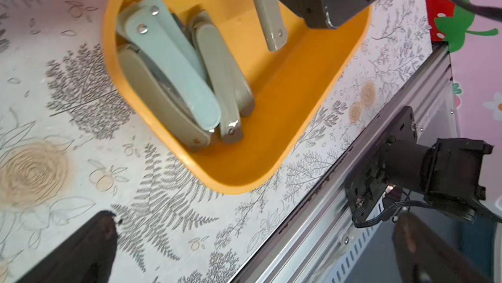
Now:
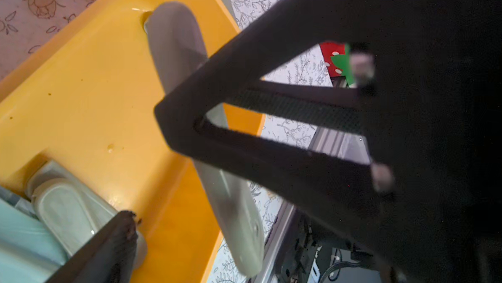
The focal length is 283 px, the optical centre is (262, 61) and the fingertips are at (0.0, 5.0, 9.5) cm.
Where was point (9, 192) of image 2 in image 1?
[179, 22]
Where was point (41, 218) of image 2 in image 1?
[198, 46]
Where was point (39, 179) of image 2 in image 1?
[197, 19]
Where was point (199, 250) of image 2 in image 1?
[291, 122]
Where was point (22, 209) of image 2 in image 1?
[188, 33]
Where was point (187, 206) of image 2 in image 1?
[286, 87]
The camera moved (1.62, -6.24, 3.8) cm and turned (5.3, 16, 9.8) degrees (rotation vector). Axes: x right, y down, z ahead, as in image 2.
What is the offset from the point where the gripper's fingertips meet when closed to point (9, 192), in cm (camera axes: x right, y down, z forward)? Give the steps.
In image 1: (179, 22)
Lens distortion: small, but non-square pixels can throw off triangulation
Depth by eye ≈ 15.9 cm
Right of the camera ≈ -14.3 cm
Down from the camera ≈ 6.9 cm
From the fingertips = (right, down, depth) − fingertips = (-14.3, 6.9, 15.9) − (0.0, 5.0, 9.5) = (-14.3, 1.9, 6.4) cm
Would the fingertips close on that exact spot? no
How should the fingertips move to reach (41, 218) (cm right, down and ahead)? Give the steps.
In image 1: (198, 46)
Lens distortion: small, but non-square pixels can throw off triangulation
Depth by eye ≈ 15.8 cm
Right of the camera ≈ -12.3 cm
Down from the camera ≈ 8.2 cm
From the fingertips = (right, down, depth) − fingertips = (-12.3, 8.2, 15.8) − (0.0, 5.0, 9.5) = (-12.3, 3.2, 6.3) cm
Would the fingertips close on that exact spot? no
